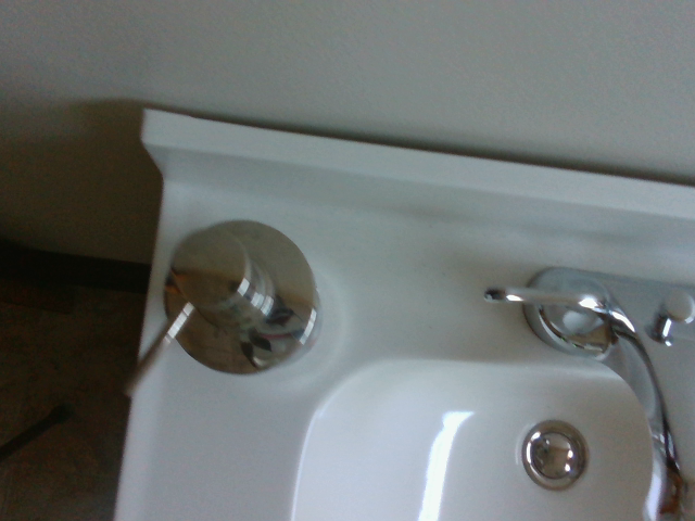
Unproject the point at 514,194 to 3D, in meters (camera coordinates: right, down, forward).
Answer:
(0.092, -0.033, 0.367)

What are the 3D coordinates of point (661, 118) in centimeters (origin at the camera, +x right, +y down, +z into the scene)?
(14.9, -6.5, 31.8)

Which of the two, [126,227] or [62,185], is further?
[126,227]

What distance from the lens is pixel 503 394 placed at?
519 mm

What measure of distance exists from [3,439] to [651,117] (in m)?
1.264

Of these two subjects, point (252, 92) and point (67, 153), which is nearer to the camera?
point (252, 92)

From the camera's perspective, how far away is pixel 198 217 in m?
0.418

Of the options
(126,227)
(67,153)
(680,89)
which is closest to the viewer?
(680,89)

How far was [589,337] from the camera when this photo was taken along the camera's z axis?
15.34 inches

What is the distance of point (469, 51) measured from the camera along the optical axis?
0.279m

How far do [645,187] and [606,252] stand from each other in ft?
0.222

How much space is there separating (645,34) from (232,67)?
0.182 meters

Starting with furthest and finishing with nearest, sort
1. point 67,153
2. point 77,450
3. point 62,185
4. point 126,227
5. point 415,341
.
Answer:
point 77,450 > point 126,227 > point 62,185 > point 67,153 > point 415,341

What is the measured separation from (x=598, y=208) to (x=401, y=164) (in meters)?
0.114

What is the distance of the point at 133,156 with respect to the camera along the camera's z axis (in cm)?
49.2

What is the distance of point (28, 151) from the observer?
52.2 centimetres

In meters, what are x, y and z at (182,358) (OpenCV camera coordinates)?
(-0.102, 0.064, 0.405)

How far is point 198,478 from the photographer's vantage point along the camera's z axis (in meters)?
0.397

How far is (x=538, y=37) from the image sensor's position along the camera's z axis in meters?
0.263

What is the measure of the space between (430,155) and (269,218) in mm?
114

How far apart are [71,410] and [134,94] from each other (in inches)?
40.05

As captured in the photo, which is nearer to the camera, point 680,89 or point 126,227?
point 680,89

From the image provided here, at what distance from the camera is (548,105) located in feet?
1.043
